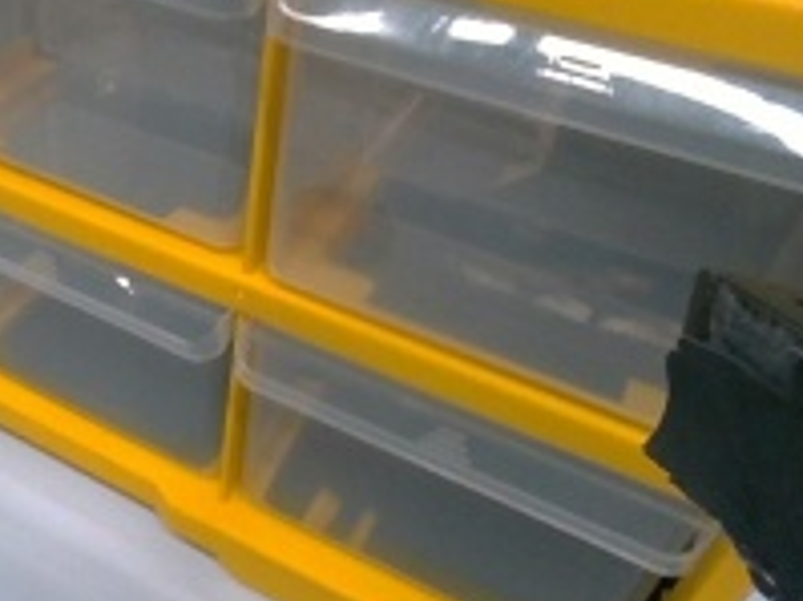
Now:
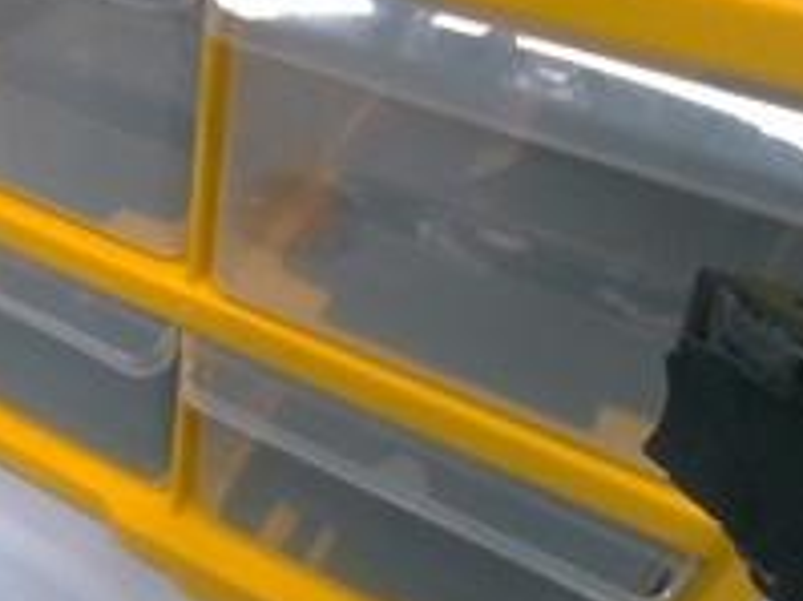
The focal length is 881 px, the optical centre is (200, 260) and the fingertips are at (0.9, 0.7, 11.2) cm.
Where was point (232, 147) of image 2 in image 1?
[286, 144]
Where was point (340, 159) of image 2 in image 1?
[381, 161]
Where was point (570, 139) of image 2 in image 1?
[598, 124]
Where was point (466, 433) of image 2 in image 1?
[503, 406]
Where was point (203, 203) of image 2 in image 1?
[260, 197]
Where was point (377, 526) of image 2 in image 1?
[419, 499]
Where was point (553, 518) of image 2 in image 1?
[586, 484]
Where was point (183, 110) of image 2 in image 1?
[240, 112]
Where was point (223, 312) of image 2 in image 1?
[277, 298]
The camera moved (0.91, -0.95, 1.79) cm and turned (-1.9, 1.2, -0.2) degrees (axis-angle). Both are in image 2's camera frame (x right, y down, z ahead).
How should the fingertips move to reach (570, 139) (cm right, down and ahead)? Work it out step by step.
In image 1: (598, 124)
Lens distortion: small
Corrected for the turn = (598, 124) rotated by (1.9, -1.2, 0.2) degrees = (579, 97)
Disparity in y = 97 - 139 = -42 px
Pixels from centre = 97 - 260 = -163 px
Depth = (focal length * move down - pixels from centre * move ahead) / disparity = (881 * (-0.95) - (-163) * 1.79) / (-42) = (-836.95 - (-291.77)) / (-42) = -545.18 / (-42) = 13.0 cm
Right of the camera = (x - centre x) * depth / focal length = (570 - 200) * 13.0 / 881 = 5.5 cm
Down from the camera = (y - centre y) * depth / focal length = (139 - 260) * 13.0 / 881 = -1.8 cm
From the fingertips = (right, down, depth) - fingertips = (5.5, -1.8, 13.0) - (0.9, 0.7, 11.2) = (4.6, -2.5, 1.8) cm
Would closing now pinch that exact spot? no
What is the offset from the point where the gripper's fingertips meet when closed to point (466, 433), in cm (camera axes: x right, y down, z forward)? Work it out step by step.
In image 1: (503, 406)
Lens distortion: small
Corrected for the turn = (503, 406) rotated by (1.9, -1.2, 0.2) degrees = (481, 376)
Disparity in y = 376 - 433 = -57 px
Pixels from centre = 376 - 260 = 116 px
Depth = (focal length * move down - pixels from centre * move ahead) / disparity = (881 * (-0.95) - 116 * 1.79) / (-57) = (-836.95 - 207.64) / (-57) = -1044.59 / (-57) = 18.3 cm
Right of the camera = (x - centre x) * depth / focal length = (466 - 200) * 18.3 / 881 = 5.5 cm
Down from the camera = (y - centre y) * depth / focal length = (433 - 260) * 18.3 / 881 = 3.6 cm
From the fingertips = (right, down, depth) - fingertips = (5.5, 3.6, 18.3) - (0.9, 0.7, 11.2) = (4.6, 2.9, 7.1) cm
Would closing now pinch that exact spot? no
